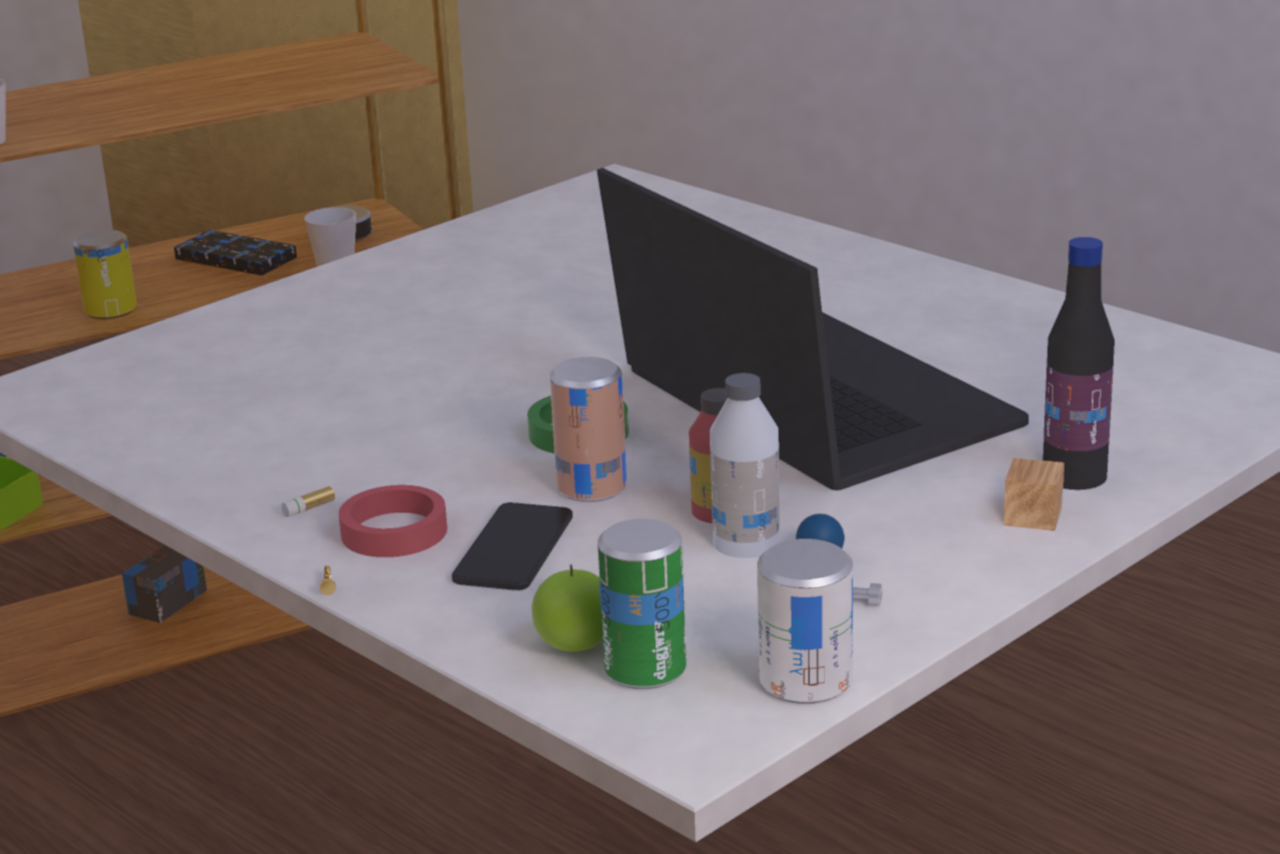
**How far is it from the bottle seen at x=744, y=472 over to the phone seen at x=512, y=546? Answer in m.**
about 0.22 m

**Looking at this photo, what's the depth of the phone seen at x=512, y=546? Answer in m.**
about 1.94 m

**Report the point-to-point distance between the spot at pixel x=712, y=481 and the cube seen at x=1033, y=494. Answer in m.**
about 0.29 m

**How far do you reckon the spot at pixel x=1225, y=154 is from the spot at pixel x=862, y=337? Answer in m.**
about 1.79 m

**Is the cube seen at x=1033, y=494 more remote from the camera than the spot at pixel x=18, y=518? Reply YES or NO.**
NO

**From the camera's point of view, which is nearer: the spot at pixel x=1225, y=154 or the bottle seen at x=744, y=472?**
the bottle seen at x=744, y=472

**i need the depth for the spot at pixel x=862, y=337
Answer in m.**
about 2.32 m

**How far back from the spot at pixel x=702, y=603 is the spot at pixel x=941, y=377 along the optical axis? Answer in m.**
about 0.37 m

